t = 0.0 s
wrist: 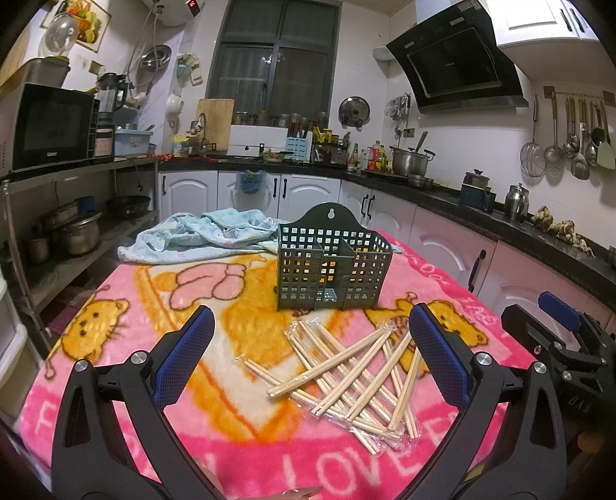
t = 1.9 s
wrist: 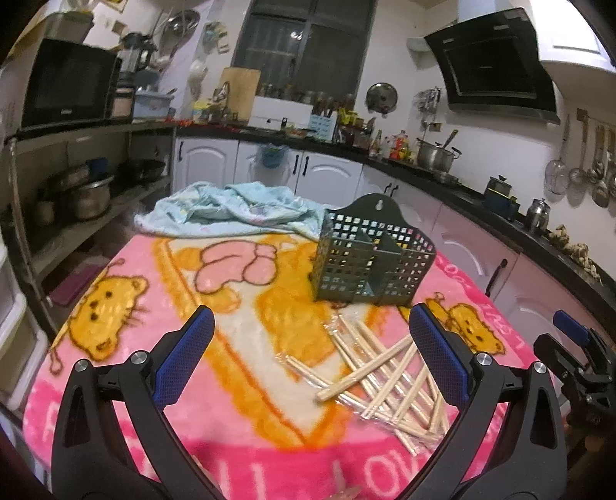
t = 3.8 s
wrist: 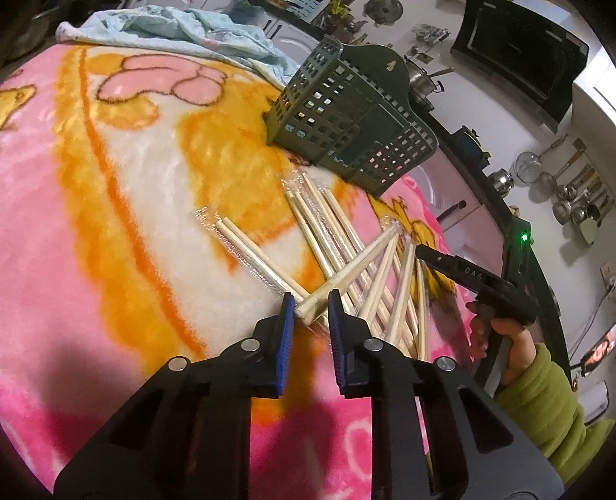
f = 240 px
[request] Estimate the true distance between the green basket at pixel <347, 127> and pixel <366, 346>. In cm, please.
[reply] 20.5
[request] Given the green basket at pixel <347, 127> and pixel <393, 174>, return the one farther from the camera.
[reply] pixel <393, 174>
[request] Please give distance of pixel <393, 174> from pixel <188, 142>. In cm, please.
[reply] 24.2
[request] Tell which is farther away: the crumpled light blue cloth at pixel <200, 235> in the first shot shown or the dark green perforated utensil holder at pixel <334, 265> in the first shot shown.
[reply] crumpled light blue cloth
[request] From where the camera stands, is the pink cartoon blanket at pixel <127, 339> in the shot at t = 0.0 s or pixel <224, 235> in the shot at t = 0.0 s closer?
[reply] pink cartoon blanket at pixel <127, 339> in the shot at t = 0.0 s
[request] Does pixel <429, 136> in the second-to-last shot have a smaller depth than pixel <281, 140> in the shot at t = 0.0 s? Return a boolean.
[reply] True
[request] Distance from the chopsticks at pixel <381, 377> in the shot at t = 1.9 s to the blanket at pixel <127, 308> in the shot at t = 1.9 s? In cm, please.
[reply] 32.8
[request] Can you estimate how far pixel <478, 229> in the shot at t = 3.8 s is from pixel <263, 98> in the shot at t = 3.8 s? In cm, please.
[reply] 56.4
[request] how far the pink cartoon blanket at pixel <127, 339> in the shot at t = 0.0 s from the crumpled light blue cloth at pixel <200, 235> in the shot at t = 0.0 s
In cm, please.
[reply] 33.4
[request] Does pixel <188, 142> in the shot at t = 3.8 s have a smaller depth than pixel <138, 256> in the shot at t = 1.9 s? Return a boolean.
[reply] True
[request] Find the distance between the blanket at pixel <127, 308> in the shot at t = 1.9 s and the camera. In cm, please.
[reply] 23.5
